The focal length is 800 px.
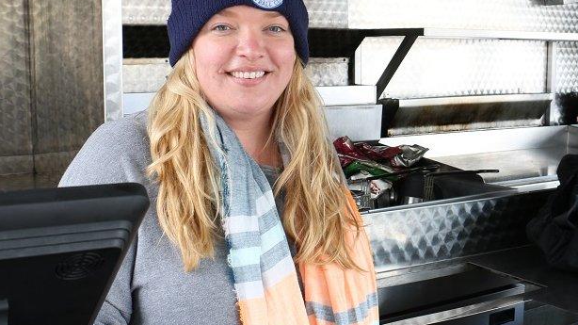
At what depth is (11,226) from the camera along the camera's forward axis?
0.53 metres

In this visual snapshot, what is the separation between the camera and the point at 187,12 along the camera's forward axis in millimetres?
1514

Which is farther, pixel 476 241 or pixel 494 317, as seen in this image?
pixel 476 241

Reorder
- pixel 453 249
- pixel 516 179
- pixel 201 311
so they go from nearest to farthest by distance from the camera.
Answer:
pixel 201 311 < pixel 453 249 < pixel 516 179

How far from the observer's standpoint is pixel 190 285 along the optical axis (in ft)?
4.71

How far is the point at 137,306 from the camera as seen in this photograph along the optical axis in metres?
1.42

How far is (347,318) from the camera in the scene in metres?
1.59

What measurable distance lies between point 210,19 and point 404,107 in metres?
2.71

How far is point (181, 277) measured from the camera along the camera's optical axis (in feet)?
4.69

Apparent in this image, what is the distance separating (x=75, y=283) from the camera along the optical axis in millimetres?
596

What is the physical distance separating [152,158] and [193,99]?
0.14 m

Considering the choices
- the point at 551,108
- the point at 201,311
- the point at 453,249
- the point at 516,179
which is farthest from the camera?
the point at 551,108

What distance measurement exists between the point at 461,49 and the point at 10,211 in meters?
4.16

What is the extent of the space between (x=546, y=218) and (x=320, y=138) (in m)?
1.29

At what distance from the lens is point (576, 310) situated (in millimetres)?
2226

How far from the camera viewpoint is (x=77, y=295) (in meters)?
0.61

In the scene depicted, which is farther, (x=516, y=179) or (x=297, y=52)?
(x=516, y=179)

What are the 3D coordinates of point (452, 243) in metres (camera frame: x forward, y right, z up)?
(2.72, 0.56, -0.28)

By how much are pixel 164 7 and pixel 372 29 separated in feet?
3.49

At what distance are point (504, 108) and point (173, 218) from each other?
3578 mm

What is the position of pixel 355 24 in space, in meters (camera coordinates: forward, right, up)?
(4.01, 0.33, 0.69)

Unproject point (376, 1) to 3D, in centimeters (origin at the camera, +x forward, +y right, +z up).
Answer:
(407, 44, 81)

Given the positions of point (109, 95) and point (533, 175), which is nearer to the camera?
point (109, 95)
